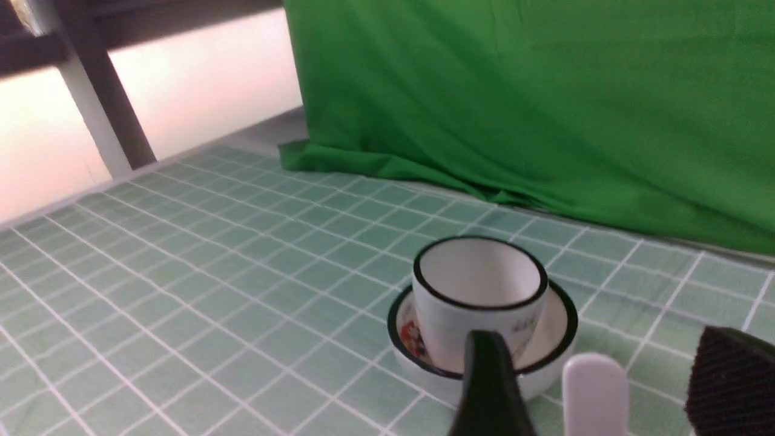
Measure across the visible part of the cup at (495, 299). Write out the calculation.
Real size ≈ 7.3 cm
Edges: (416, 310), (546, 292)
Size in the image = √((546 - 416)² + (310 - 292)²) = 131 px
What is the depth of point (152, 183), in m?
0.76
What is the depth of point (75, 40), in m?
1.04
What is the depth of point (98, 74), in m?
1.08
